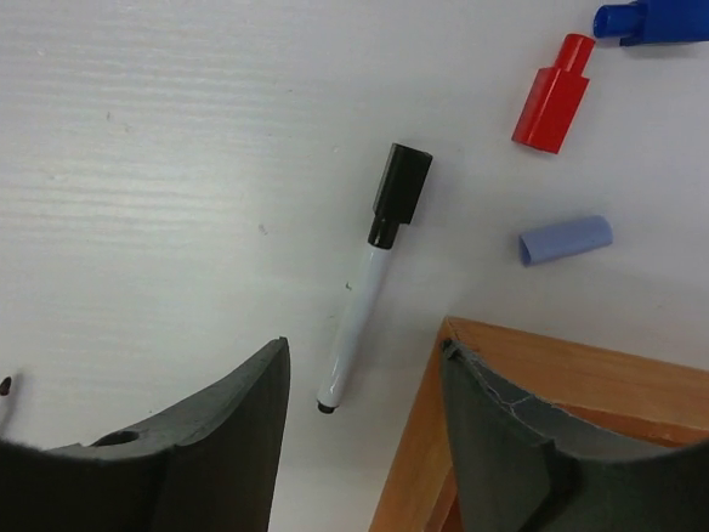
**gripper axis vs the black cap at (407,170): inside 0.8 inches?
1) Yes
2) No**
2) No

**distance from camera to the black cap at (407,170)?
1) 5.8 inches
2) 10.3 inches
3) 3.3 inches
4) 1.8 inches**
1) 5.8 inches

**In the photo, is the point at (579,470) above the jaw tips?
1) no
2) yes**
1) no

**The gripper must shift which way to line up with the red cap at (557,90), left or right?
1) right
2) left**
1) right

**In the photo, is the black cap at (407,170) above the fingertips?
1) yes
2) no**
1) yes

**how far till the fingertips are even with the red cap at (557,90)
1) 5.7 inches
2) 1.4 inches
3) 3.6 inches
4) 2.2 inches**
4) 2.2 inches

